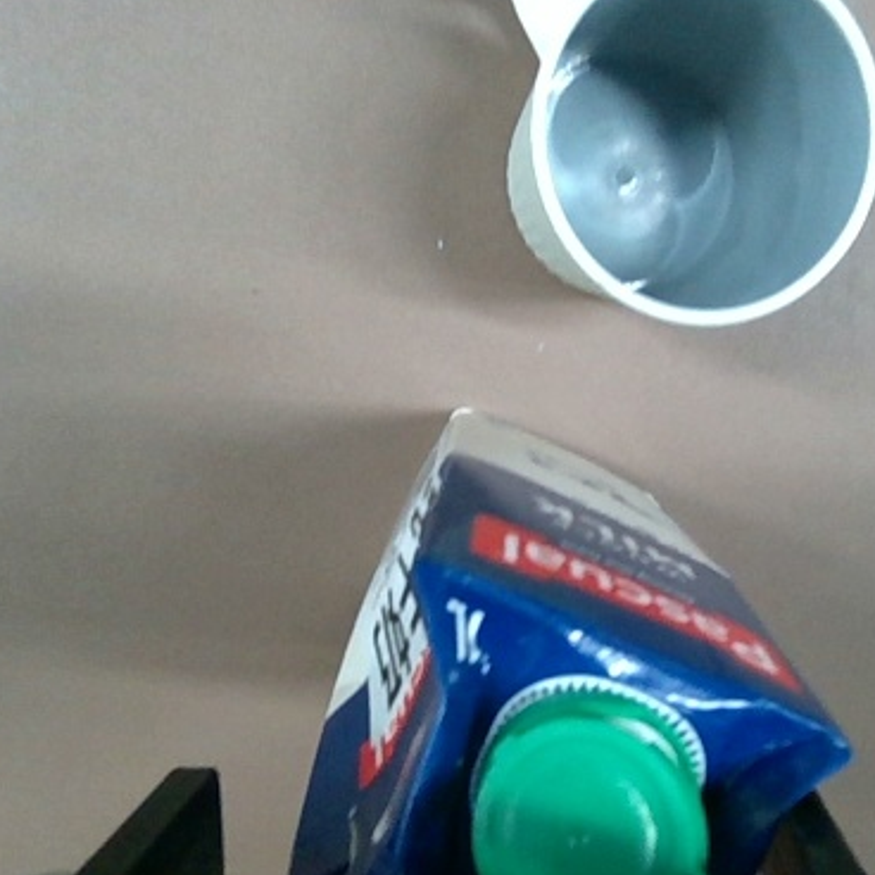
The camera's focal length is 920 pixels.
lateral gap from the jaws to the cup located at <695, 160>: right 5.6 centimeters
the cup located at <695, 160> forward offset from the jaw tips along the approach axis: 14.6 centimeters
